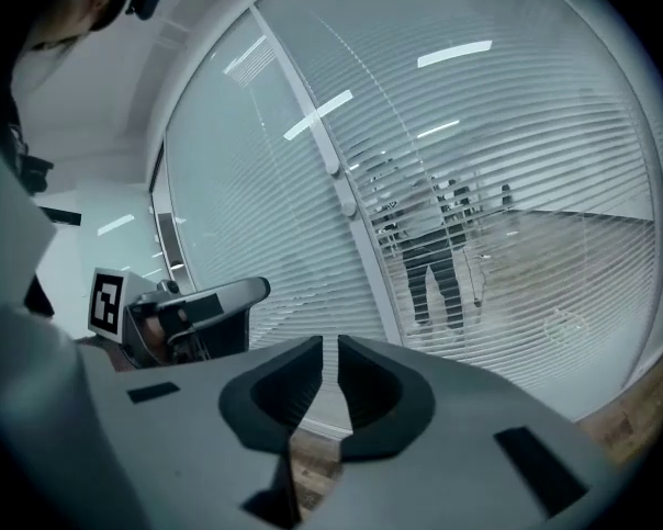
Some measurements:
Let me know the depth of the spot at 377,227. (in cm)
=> Approximately 35.3 centimeters.
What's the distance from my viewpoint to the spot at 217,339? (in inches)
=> Approximately 6.5 inches.
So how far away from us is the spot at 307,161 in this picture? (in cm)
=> Approximately 39.1 centimeters.
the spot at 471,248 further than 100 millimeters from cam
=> Yes.
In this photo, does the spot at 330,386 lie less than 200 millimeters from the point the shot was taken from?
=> No.
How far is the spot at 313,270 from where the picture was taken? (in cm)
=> Approximately 47.5 centimeters.
